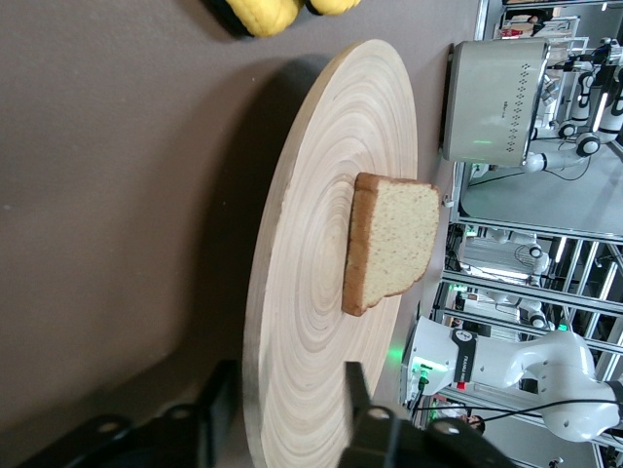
<question>right shift needed to reach the bread at (394,212)?</question>
<answer>yep</answer>
<question>How far ahead along the tool axis is the bread at (394,212) from the TCP?</question>
<answer>around 0.157 m</answer>
